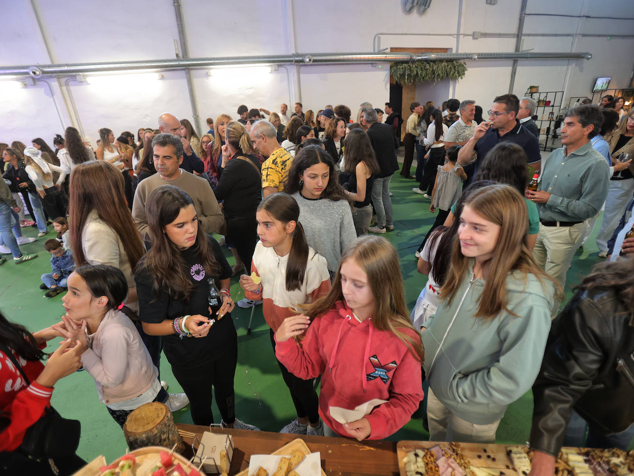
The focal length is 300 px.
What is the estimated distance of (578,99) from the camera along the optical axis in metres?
12.4

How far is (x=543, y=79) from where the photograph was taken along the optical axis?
39.1 ft

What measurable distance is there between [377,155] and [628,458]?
417cm

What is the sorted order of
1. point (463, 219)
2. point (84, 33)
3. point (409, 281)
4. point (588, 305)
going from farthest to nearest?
1. point (84, 33)
2. point (409, 281)
3. point (463, 219)
4. point (588, 305)

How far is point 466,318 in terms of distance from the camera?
53.2 inches

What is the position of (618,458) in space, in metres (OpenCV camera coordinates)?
(1.15, 0.84, 1.17)

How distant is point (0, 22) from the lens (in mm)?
7012

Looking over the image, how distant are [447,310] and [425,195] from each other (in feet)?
18.8

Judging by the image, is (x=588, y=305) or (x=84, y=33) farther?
(x=84, y=33)

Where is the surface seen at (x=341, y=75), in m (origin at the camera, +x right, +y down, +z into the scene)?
(0.81, -5.31, 9.89)

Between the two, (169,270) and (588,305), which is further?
(169,270)

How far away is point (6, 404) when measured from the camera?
1108 mm

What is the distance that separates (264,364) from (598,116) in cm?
351

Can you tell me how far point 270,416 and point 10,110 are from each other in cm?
1025

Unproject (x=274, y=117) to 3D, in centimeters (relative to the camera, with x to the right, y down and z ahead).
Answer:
(-101, -284, 712)

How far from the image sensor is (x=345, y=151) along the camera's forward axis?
3.77 m

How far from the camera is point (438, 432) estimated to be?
1.71m

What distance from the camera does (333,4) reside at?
357 inches

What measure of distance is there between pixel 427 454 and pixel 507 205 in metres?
1.05

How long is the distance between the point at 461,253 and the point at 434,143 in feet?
18.1

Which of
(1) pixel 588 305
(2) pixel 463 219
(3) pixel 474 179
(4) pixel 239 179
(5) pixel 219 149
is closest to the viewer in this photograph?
(1) pixel 588 305

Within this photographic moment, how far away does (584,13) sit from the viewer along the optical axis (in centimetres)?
1129

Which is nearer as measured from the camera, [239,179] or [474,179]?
[474,179]
